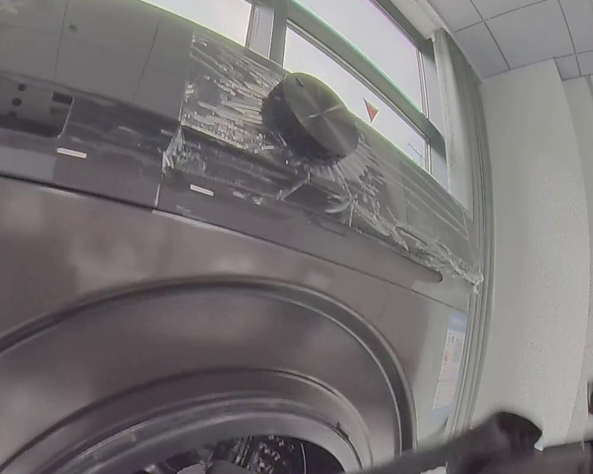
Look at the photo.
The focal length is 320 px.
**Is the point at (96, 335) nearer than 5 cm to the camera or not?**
no

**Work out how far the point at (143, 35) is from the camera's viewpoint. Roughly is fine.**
Maybe 14 cm.

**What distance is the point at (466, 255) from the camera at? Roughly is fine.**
About 34 cm.

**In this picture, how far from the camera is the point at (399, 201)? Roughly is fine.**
Its depth is about 25 cm.

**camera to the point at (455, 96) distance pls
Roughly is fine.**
Depth: 215 cm.

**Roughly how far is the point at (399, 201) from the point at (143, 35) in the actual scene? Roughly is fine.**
Close to 20 cm.

